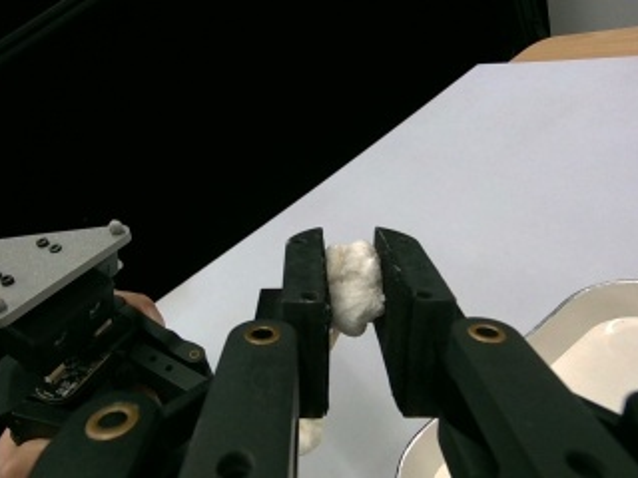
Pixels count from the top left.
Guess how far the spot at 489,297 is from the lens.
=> 25.5 cm
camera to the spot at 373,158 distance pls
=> 49.4 cm
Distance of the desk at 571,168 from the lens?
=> 30.6 cm
